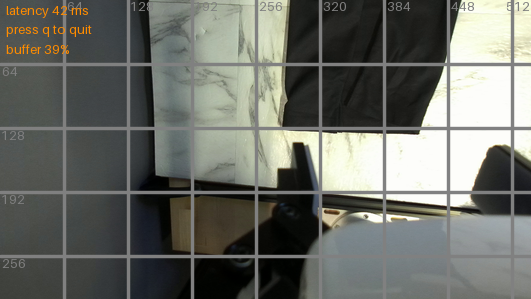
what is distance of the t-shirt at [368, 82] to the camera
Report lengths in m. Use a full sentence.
The camera sees the t-shirt at [368, 82] at a depth of 0.479 m.
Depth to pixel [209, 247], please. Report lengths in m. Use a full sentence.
In this image, the depth of pixel [209, 247] is roughly 0.623 m.
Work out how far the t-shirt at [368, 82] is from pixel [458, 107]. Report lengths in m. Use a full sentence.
The straight-line distance between the t-shirt at [368, 82] and pixel [458, 107] is 0.149 m.
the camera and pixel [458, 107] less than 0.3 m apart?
nope
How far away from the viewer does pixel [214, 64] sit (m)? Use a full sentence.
From the lens, pixel [214, 64] is about 0.513 m away.
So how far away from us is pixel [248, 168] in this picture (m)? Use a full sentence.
Measured from the camera, pixel [248, 168] is 0.555 m away.
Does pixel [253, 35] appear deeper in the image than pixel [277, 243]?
yep
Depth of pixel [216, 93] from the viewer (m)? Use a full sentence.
Along the camera's viewing axis, pixel [216, 93] is 0.526 m out.
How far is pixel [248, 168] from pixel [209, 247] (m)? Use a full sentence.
The distance separating pixel [248, 168] and pixel [209, 247] is roughly 0.199 m.
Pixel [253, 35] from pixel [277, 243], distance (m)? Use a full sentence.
The Euclidean distance from pixel [253, 35] to pixel [277, 243] measures 0.456 m.
